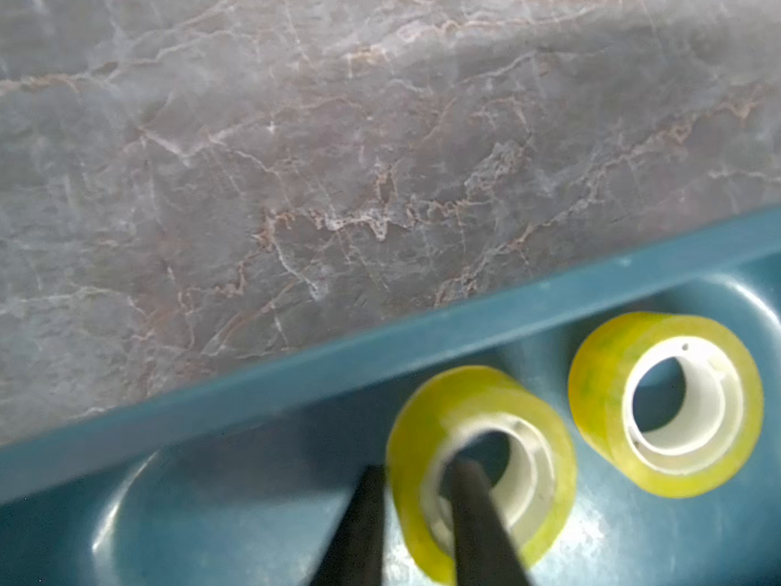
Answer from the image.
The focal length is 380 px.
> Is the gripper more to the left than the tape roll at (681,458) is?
yes
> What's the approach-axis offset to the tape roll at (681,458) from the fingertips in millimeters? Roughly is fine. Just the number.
10
